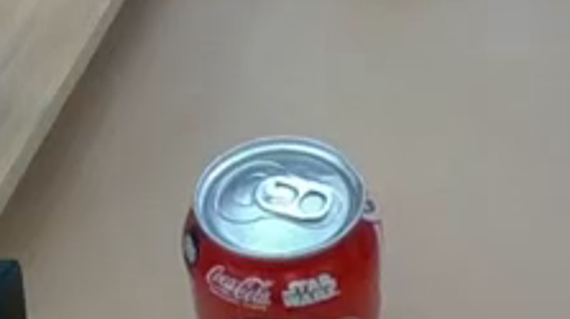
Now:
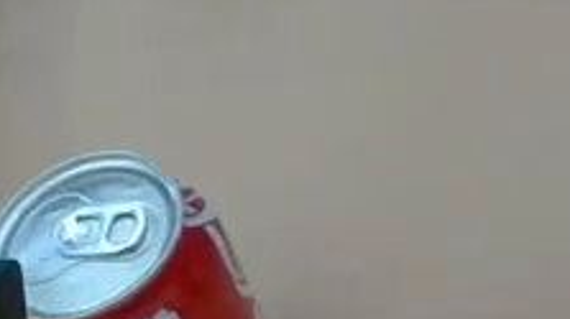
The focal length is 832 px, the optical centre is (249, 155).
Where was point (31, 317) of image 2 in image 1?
[227, 244]
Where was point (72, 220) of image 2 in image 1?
[273, 183]
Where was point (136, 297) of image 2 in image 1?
[310, 257]
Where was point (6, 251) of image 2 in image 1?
[215, 189]
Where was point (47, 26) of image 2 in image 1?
[233, 19]
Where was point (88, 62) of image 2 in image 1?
[262, 61]
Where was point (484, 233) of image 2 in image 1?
out of view
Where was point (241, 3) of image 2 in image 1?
[410, 54]
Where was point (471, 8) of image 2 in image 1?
out of view
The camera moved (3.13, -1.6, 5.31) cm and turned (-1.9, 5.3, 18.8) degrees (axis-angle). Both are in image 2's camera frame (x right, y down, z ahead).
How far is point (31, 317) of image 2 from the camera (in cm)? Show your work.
Same point in image 1: (227, 244)
Lens distortion: small
With the camera's turn undone = (227, 244) rotated by (1.9, -5.3, -18.8) degrees = (177, 232)
Shift in x = 177 − 31 = 146 px
Pixels from centre = 177 − 249 = -72 px
Depth = (focal length × move right − pixels from centre × move ahead) / shift = (832 × 3.13 − (-72) × 5.31) / 146 = (2604.16 − (-382.32)) / 146 = 2986.48 / 146 = 20.5 cm
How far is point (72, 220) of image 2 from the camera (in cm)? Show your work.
Same point in image 1: (273, 183)
Lens distortion: small
With the camera's turn undone = (273, 183) rotated by (1.9, -5.3, -18.8) degrees = (201, 159)
Shift in x = 201 − 72 = 129 px
Pixels from centre = 201 − 249 = -48 px
Depth = (focal length × move right − pixels from centre × move ahead) / shift = (832 × 3.13 − (-48) × 5.31) / 129 = (2604.16 − (-254.88)) / 129 = 2859.04 / 129 = 22.2 cm
